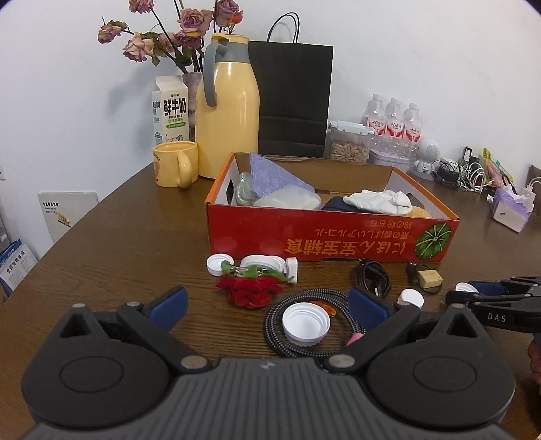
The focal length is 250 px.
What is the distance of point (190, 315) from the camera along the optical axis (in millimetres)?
221

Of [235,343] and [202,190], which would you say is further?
[202,190]

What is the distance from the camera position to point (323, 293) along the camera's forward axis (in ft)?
0.788

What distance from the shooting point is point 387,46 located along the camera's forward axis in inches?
21.97

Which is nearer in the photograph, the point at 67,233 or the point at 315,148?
the point at 67,233

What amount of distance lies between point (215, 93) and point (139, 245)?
304 millimetres

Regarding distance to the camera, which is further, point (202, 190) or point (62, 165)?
point (62, 165)

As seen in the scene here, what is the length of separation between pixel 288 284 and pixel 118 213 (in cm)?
31.6

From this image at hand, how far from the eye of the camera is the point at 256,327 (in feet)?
0.707

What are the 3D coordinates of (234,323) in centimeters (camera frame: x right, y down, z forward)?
(-3.1, 8.9, 21.8)

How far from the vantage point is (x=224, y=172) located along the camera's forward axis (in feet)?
1.185

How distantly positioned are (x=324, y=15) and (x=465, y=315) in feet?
2.607

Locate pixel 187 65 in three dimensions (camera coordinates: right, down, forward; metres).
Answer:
(-0.207, -0.410, 0.528)

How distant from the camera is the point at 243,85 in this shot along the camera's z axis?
0.451 meters

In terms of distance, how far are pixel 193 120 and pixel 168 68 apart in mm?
245

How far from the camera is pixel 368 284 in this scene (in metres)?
0.265

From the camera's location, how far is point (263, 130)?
2.024 feet

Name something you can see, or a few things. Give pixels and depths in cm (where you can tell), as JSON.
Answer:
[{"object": "mug", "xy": [174, 164], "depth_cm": 45.5}, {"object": "red box", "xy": [331, 237], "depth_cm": 28.0}, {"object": "black paper bag", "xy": [291, 95], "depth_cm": 56.8}, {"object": "yellow thermos", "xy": [227, 112], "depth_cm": 45.9}, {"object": "coiled braided cable", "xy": [274, 322]}, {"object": "milk carton", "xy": [171, 108], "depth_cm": 52.3}]
